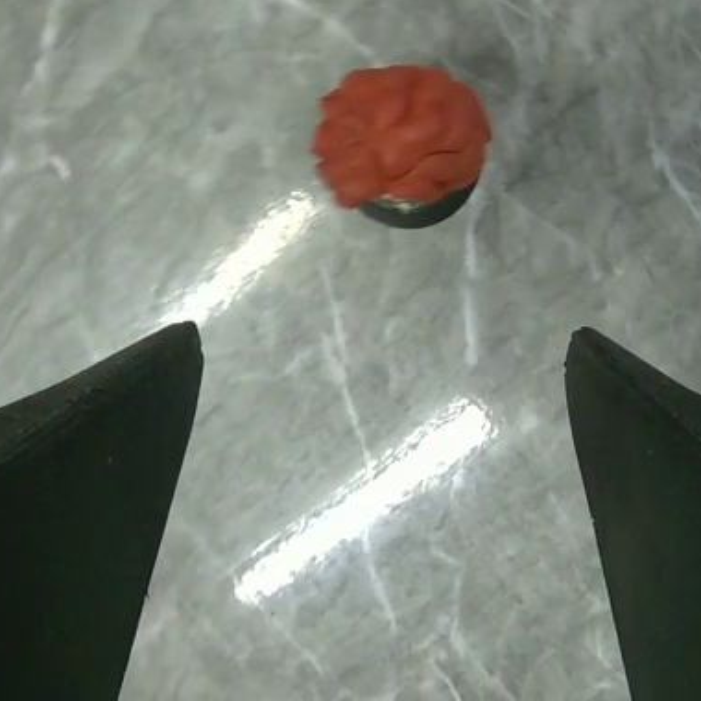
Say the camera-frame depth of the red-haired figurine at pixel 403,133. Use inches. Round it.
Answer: Roughly 7 in from the viewpoint.
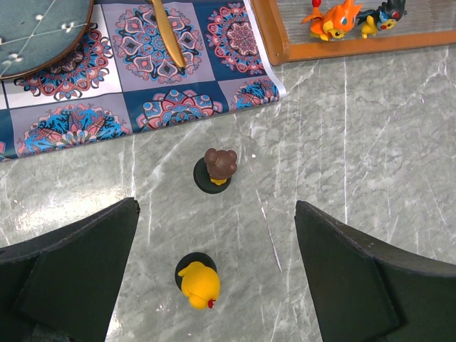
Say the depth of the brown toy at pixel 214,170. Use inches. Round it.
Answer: Roughly 11 in from the viewpoint.
